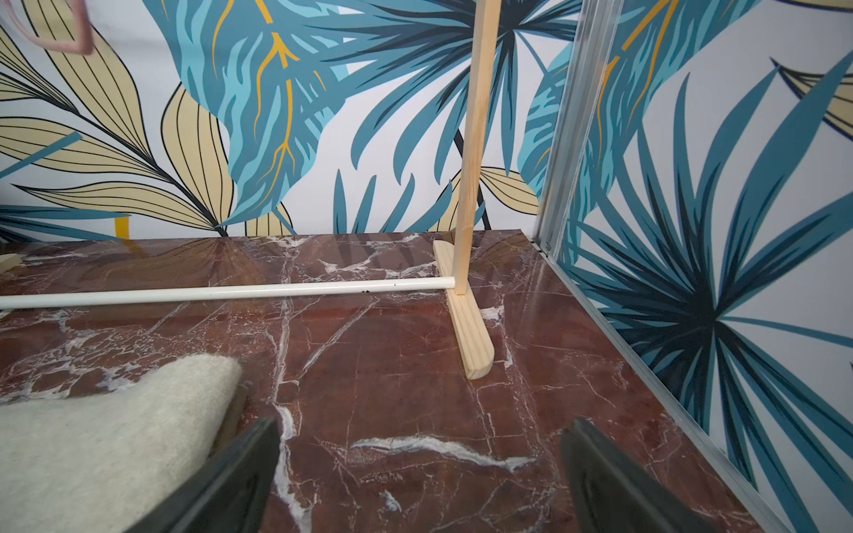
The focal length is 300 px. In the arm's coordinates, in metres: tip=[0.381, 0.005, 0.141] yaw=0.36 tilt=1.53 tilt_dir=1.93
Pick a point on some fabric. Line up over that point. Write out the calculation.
Fabric: at (96, 456)
Where the gripper would land: below the picture
Offset right in the picture ≈ -0.190 m
Offset up in the picture ≈ 0.042 m
Picture right, in the arm's axes = (cos(yaw), sin(yaw)) = (cos(0.36), sin(0.36)) = (0.936, 0.352)
Picture up, in the arm's axes = (-sin(yaw), cos(yaw)) = (-0.352, 0.936)
Move = offset right × picture right + offset up × picture up = -0.190 × (0.936, 0.352) + 0.042 × (-0.352, 0.936) = (-0.193, -0.028) m
Goal = tip + move = (0.381, 0.005) + (-0.193, -0.028) = (0.188, -0.023) m
Distance to move = √((-0.193)² + (-0.028)²) = 0.195 m
Already lined up (within 0.02 m)? 0.195 ≥ 0.02, so no
